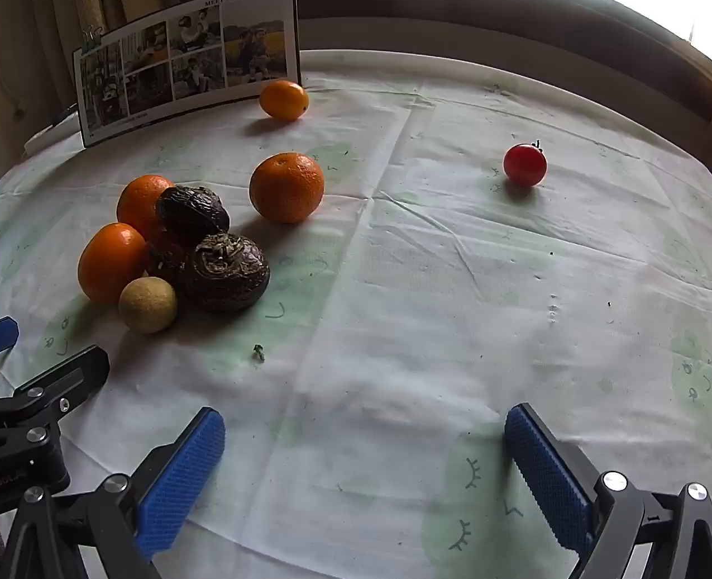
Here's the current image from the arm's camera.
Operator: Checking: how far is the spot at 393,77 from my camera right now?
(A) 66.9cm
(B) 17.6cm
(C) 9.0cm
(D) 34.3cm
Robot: D
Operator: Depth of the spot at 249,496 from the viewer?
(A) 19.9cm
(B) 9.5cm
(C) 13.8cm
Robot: B
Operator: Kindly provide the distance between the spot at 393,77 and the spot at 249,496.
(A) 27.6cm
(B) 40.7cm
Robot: B
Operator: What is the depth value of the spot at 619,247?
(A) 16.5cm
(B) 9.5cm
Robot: A
